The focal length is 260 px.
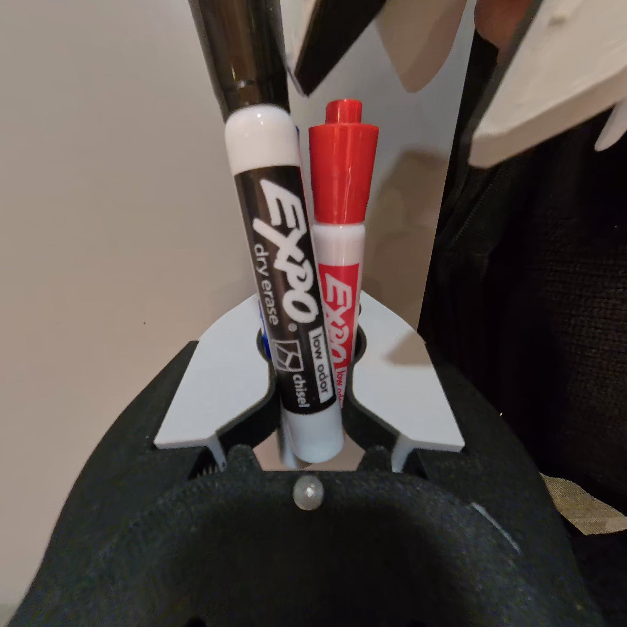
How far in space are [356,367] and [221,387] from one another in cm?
4.1

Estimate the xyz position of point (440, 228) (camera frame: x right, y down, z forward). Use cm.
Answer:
(11.7, -7.8, 24.3)

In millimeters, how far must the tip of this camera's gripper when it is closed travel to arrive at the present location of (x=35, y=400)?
170

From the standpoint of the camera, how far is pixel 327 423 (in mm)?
80

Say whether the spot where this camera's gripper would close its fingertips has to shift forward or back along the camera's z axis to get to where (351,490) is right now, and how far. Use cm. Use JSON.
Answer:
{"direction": "back", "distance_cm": 9.4}

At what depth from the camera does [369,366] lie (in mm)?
84

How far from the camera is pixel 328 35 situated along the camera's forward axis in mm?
56

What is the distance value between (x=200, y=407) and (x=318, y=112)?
15.5cm

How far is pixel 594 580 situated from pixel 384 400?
25.4cm

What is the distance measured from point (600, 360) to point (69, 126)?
12.90 inches

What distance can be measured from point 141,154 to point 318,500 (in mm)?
169

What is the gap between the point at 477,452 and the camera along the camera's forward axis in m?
0.06

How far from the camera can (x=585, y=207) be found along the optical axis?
177 mm

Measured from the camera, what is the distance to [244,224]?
64mm

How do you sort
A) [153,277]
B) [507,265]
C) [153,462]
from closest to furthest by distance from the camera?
1. [153,462]
2. [153,277]
3. [507,265]

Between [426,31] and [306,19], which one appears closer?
[306,19]

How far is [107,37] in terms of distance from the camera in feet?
0.40

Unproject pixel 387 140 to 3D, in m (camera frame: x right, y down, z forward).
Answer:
(0.042, -0.098, 0.149)

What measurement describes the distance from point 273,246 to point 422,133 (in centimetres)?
14.4

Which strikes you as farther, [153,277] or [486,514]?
[153,277]

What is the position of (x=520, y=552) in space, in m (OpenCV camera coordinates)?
(0.036, 0.041, 0.046)

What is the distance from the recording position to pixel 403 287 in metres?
0.17

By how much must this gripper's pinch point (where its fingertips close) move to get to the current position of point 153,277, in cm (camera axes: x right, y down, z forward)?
(-8.8, -1.1, 0.3)

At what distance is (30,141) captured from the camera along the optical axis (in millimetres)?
127

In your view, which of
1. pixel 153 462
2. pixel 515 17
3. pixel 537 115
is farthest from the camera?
pixel 515 17

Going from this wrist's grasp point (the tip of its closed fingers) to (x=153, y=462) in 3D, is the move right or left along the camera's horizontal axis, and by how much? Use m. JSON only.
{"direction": "left", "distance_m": 0.034}
